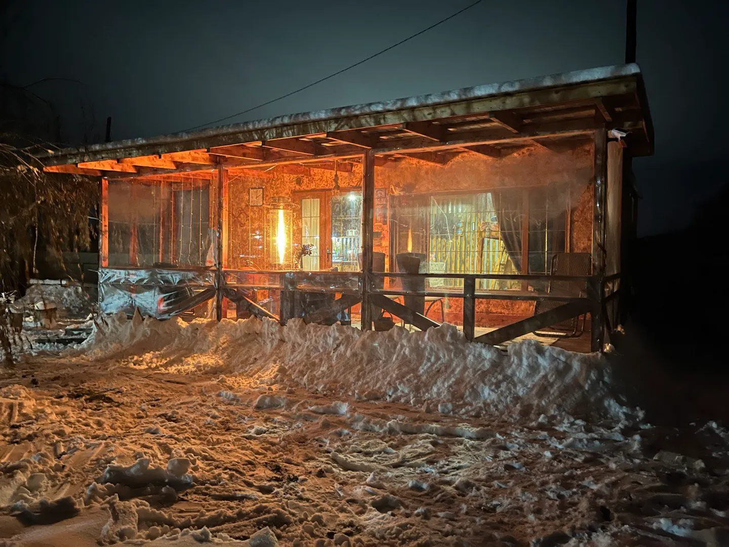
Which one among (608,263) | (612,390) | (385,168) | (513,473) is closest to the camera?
(513,473)

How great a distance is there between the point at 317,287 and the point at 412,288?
5.25ft

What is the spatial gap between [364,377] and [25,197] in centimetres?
457

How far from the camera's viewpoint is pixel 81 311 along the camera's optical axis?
13.5 meters

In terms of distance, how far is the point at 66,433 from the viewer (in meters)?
5.17

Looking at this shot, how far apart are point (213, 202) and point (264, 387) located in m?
6.60

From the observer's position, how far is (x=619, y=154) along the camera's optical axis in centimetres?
862

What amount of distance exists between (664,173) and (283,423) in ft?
143

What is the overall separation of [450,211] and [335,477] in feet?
25.8

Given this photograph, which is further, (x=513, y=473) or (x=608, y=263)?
(x=608, y=263)

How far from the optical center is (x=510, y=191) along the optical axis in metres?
10.6

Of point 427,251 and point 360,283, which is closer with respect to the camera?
point 360,283

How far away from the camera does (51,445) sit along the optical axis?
15.9ft

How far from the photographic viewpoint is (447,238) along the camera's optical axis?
1139 centimetres

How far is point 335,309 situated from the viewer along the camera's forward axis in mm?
8523

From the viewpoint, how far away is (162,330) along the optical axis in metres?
9.90

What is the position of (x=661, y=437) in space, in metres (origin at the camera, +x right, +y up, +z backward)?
(2.98, -1.65, -5.41)

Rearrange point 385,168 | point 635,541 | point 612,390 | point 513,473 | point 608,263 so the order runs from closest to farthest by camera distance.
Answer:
point 635,541 → point 513,473 → point 612,390 → point 608,263 → point 385,168

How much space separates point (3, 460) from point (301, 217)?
943 centimetres

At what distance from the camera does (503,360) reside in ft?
22.7

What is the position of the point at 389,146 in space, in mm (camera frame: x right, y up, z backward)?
(385, 1987, -8438)

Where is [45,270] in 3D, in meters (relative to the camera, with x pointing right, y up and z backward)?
(-9.75, 0.10, -16.47)

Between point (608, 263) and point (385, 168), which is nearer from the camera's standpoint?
point (608, 263)
